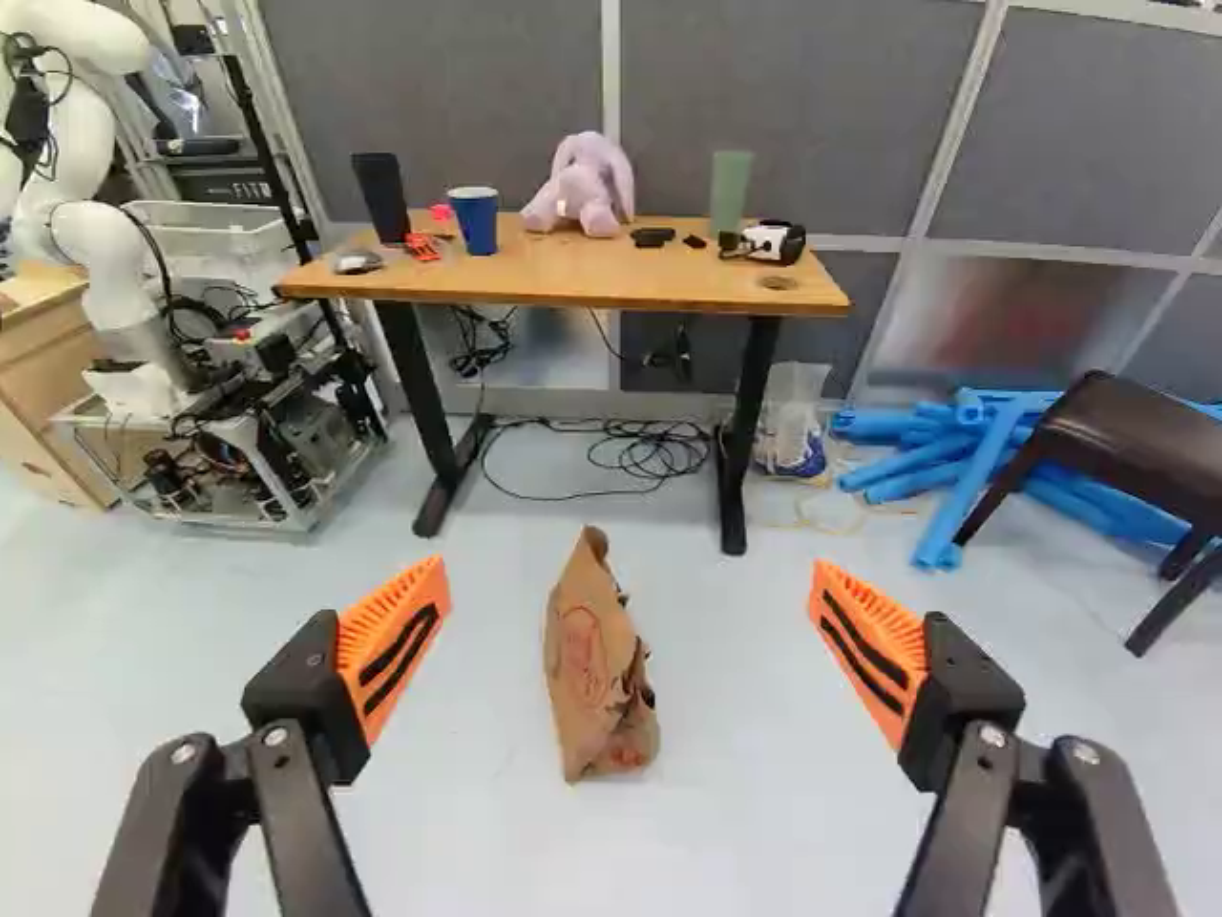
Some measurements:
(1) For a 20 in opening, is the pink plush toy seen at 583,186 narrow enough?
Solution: Yes
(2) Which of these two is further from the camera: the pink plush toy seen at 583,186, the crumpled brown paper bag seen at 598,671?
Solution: The pink plush toy
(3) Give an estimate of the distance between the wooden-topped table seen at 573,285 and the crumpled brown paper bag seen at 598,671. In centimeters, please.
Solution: 71.2 cm
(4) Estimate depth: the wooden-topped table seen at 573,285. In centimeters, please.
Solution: 87.1 cm
